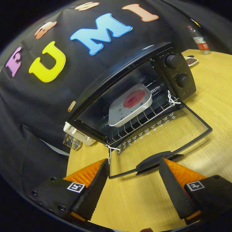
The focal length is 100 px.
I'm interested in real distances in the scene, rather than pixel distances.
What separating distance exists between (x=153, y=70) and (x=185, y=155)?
0.735 feet

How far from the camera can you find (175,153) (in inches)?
5.60

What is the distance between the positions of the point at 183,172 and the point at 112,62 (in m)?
0.688

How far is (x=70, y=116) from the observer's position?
241mm

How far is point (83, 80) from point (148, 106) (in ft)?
1.764

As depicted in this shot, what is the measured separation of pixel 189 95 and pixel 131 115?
0.570ft

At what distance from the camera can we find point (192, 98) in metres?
0.230

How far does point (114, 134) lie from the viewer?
0.289m

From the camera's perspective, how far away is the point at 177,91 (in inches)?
8.41

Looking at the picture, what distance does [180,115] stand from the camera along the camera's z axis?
228 mm

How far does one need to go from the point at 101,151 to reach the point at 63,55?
708 mm

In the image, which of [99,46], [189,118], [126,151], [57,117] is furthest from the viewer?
[57,117]

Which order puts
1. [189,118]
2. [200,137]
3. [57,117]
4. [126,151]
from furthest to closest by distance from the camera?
[57,117], [126,151], [189,118], [200,137]

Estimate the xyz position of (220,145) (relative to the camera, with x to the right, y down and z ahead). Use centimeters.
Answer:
(18.8, 6.4, 10.8)

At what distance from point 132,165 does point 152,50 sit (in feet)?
0.985

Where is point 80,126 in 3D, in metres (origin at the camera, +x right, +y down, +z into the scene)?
(-0.095, 0.032, 0.261)

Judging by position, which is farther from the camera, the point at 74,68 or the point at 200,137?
the point at 74,68

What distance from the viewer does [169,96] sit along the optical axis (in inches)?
8.73

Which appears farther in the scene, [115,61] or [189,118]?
[115,61]

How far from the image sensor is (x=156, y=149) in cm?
21.0

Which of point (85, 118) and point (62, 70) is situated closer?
point (85, 118)

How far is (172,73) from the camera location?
0.189 meters

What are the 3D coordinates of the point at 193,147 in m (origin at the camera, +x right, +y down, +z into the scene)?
(0.148, 0.071, 0.152)
